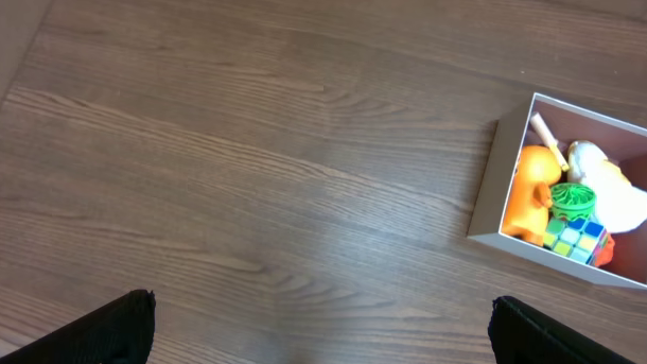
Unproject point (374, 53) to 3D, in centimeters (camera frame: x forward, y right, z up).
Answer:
(54.9, 8.2, 20.4)

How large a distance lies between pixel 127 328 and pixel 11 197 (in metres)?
0.575

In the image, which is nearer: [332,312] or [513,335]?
[513,335]

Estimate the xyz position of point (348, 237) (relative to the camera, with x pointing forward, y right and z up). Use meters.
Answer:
(0.488, 0.035, -0.078)

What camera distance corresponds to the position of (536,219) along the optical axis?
432mm

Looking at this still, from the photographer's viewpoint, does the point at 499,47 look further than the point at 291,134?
Yes

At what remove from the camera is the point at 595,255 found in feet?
1.417

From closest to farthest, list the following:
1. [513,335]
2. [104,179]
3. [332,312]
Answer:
[513,335] → [332,312] → [104,179]

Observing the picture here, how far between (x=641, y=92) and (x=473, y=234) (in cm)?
37.4

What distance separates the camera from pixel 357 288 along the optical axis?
47.3 cm

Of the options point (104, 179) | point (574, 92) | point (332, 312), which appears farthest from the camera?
point (574, 92)

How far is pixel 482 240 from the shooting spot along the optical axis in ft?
1.549

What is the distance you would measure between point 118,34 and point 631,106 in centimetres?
82.3

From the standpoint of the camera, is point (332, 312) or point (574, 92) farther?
point (574, 92)

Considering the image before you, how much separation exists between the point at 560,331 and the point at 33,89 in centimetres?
69.6

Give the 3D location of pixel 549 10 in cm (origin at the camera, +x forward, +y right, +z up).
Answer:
(57.1, 37.9, 28.8)

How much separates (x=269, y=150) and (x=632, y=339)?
570 millimetres

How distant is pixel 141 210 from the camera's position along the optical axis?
491 millimetres

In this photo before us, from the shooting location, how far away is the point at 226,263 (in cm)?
47.7

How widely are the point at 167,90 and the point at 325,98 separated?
9.59 inches

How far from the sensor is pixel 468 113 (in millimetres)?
530

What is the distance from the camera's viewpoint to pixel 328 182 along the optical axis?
504 mm

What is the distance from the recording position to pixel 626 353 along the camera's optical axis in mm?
460
